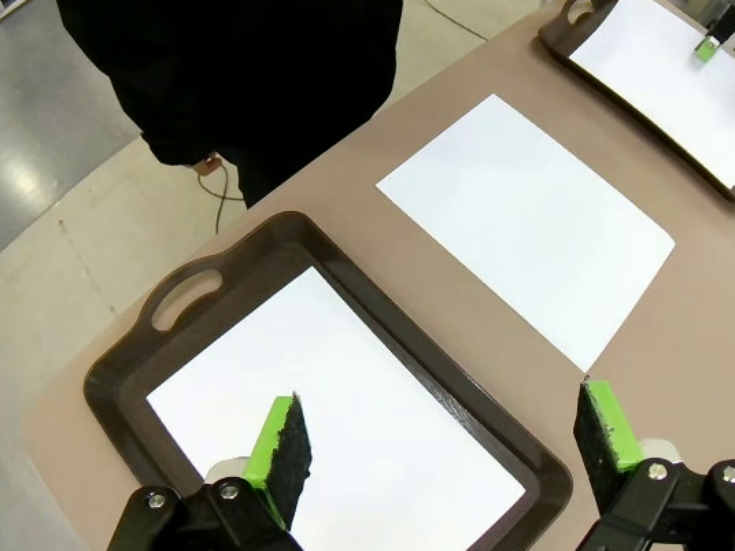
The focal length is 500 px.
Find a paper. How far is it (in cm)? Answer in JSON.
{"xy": [562, 247], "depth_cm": 52.7}
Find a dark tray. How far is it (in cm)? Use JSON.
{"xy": [288, 246], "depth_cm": 49.1}
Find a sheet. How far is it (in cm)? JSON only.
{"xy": [712, 106], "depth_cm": 65.2}
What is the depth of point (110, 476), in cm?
37.9
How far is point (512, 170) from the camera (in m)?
0.564
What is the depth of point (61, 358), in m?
1.242
